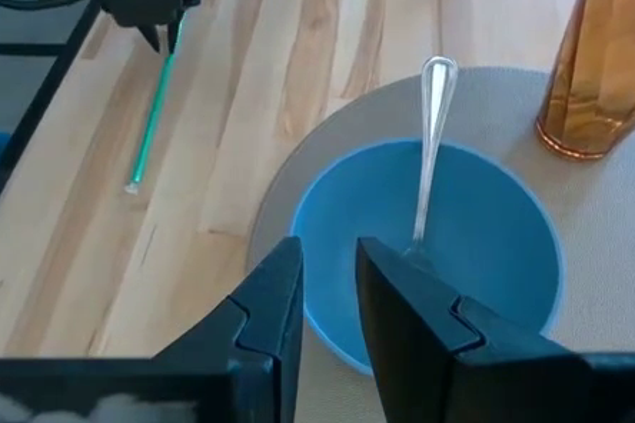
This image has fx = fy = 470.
Which way is the metal fork, left or right of the gripper jaws?
=> right
How far away from the viewer does the metal fork sit (cm)?
=> 29.1 cm
